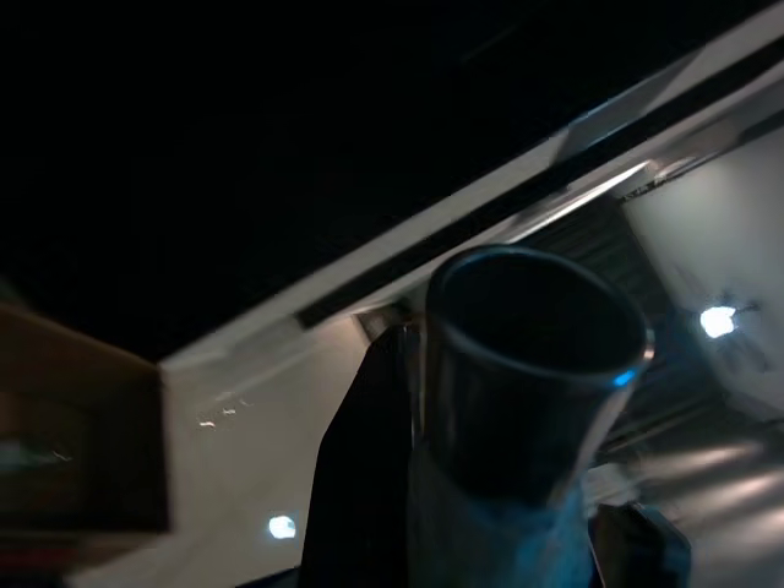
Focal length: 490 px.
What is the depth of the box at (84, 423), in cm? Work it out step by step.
Real size ≈ 32.7 cm
Opposite edges: (84, 336), (84, 565)
Size in pixels = 565 - 336 = 229 px
Distance from the camera = focal length * real size / size in pixels = 490 * 32.7 / 229 = 70.0 cm
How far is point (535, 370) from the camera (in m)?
0.056
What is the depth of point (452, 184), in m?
0.771
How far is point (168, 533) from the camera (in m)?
0.703
